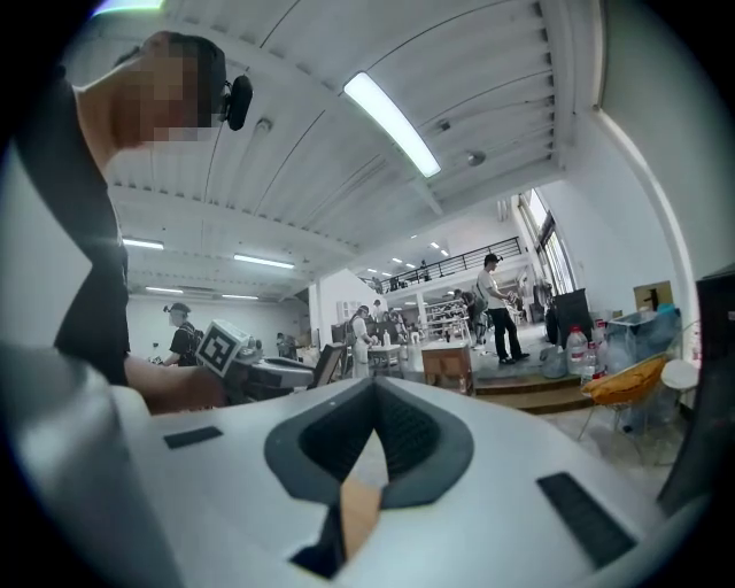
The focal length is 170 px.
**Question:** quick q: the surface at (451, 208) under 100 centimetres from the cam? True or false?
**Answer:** false

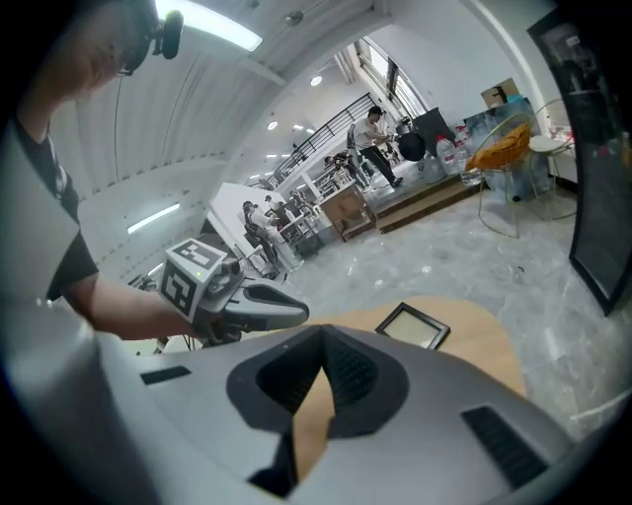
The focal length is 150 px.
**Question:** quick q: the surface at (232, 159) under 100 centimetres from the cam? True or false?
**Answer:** false

